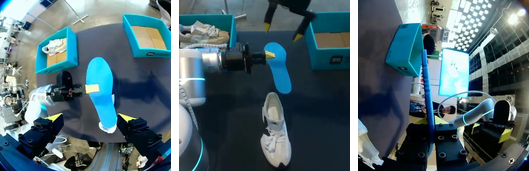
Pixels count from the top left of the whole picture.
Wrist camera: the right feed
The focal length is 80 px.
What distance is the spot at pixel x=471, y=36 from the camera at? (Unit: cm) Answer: I'd estimate 555.4 cm.
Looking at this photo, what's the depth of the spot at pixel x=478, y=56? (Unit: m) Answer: Depth: 5.913 m.
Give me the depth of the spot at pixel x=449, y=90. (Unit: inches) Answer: Roughly 61.1 in from the viewpoint.
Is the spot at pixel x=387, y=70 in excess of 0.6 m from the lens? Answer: no
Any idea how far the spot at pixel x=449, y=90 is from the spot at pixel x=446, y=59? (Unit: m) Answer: Just about 0.639 m.
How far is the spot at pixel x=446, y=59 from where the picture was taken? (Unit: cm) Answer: The depth is 154.0 cm.
